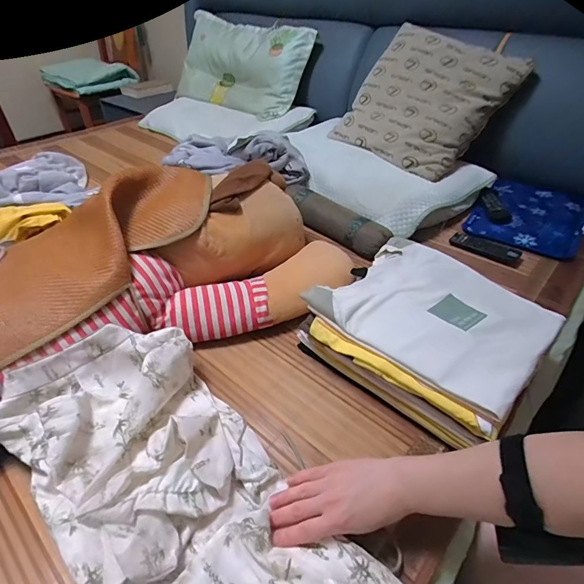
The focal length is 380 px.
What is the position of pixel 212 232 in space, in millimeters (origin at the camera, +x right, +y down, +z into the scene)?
(-147, -109, 708)

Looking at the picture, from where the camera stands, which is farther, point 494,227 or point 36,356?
point 494,227

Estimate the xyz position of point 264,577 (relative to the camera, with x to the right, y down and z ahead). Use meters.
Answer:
(-0.028, 0.289, 0.387)

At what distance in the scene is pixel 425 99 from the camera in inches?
43.83

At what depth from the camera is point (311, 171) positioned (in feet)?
3.845

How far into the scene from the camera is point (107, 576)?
394 millimetres

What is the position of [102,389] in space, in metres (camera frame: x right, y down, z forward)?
(-0.284, 0.146, 0.574)

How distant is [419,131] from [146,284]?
89.3cm

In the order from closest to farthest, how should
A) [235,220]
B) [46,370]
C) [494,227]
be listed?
1. [46,370]
2. [235,220]
3. [494,227]

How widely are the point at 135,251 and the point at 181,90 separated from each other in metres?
1.590

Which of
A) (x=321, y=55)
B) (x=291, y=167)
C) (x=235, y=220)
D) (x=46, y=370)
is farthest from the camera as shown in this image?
(x=321, y=55)

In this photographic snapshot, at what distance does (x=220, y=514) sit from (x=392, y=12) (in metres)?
1.642

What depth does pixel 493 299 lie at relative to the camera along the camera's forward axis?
1.978ft

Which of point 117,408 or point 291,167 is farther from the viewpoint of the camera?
point 291,167

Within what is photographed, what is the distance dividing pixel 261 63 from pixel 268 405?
60.63 inches

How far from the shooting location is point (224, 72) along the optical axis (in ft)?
5.618

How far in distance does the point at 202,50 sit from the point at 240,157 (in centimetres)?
109.7

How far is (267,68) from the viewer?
5.275 ft

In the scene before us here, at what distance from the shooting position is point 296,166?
1124mm

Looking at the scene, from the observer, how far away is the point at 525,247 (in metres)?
0.916

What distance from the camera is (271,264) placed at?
2.595ft

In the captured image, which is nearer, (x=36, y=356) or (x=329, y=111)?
(x=36, y=356)

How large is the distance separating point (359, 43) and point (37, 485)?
65.05 inches
